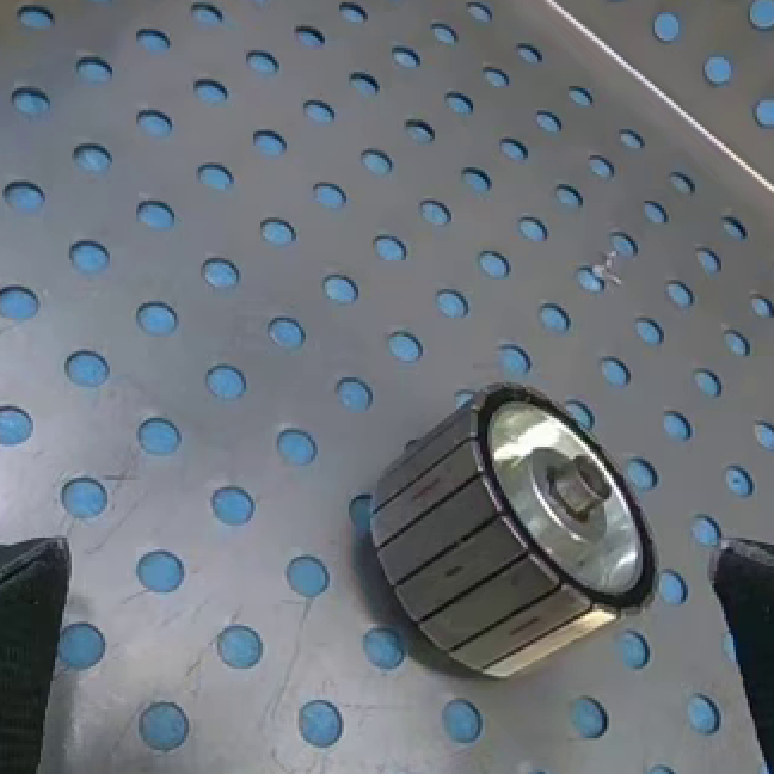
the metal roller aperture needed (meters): 0.03
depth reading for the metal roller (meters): 0.11
